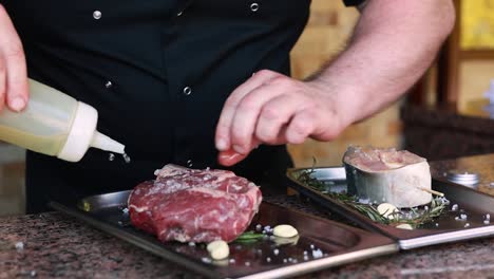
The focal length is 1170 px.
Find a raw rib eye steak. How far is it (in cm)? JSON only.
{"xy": [194, 204], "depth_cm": 124.2}
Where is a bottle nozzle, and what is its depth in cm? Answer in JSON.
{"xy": [107, 144], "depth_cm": 138.8}
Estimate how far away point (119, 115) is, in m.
1.59
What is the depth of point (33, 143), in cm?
135.4
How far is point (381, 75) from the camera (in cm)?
155.6
